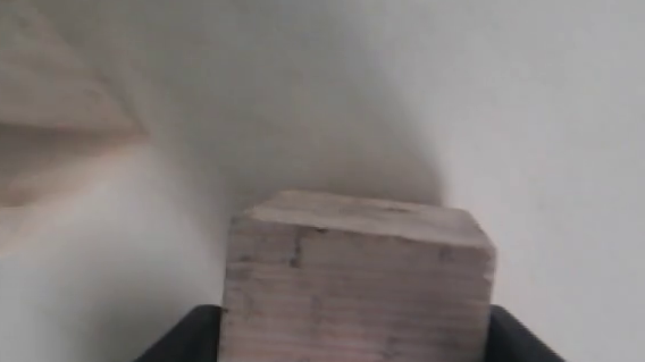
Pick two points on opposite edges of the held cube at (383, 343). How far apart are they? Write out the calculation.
True span ≈ 4.6 cm
Edges: (221, 325), (482, 355)
Span in the image = √((482 - 221)² + (355 - 325)²) = 263 px
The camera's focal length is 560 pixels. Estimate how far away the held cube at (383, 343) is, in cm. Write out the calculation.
Depth = focal length × true span / span in the image = 560 × 4.6 / 263 = 9.8 cm
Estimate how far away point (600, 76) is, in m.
0.15
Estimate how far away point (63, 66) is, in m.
0.17
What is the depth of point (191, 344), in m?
0.10
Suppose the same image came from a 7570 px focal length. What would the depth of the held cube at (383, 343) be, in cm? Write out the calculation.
Depth = focal length × true span / span in the image = 7570 × 4.6 / 263 = 132.4 cm
